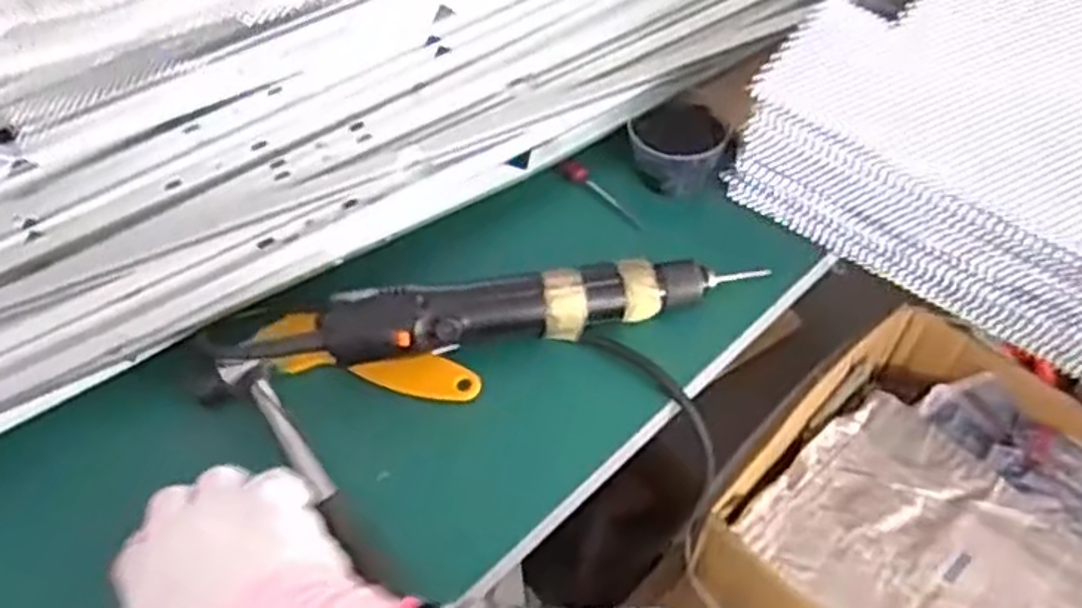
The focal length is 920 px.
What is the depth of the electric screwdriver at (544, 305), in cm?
52.2
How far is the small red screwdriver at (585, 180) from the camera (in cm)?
61.9
